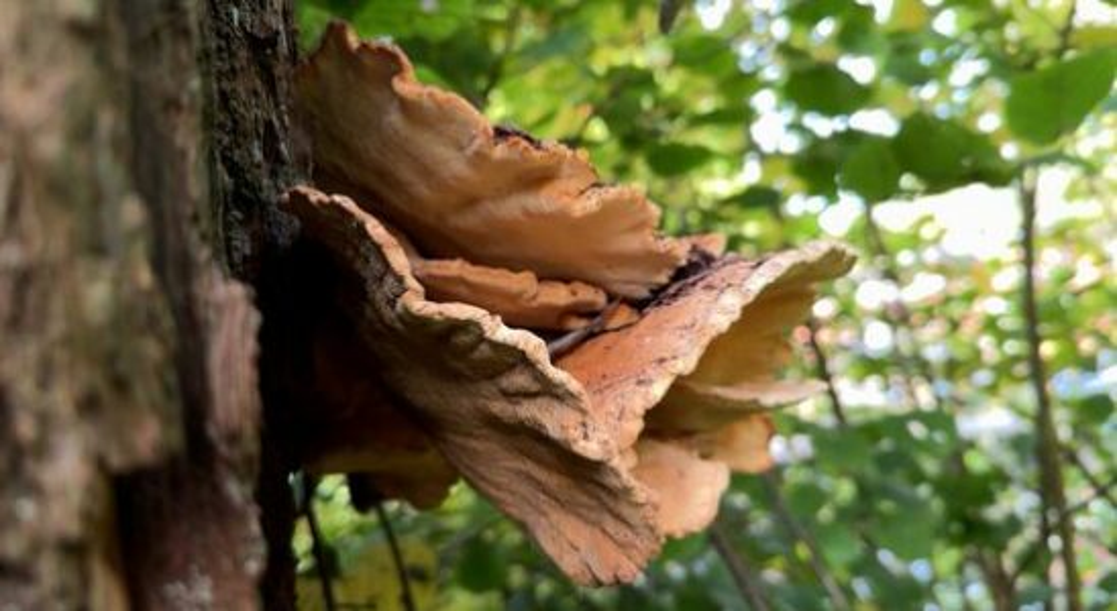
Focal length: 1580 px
Operator: What's the distance to the bracket fungus from the camera position in cm? Just the number.
Robot: 71.1
Operator: distance from the bracket fungus @ (528, 322) to the shelf mushroom @ (571, 400) in cm? Just the number.
Robot: 11.4
Operator: How far is the shelf mushroom @ (571, 400) from me, looking through this camera in cm? Just the number.
Robot: 60.2
Operator: The green leaf @ (946, 153) nearer to the lens than point (180, 192)? Yes or no?
Robot: no
Operator: Identify the one closer to the camera: point (1058, 119) or point (129, 216).
Robot: point (129, 216)
Operator: What's the camera depth reading for point (422, 190) in cm? Just the number.
Robot: 67.2
Operator: Kindly provide the distance between point (180, 192) and the green leaf @ (946, 153). In cm, please. Just the number.
Robot: 54.8
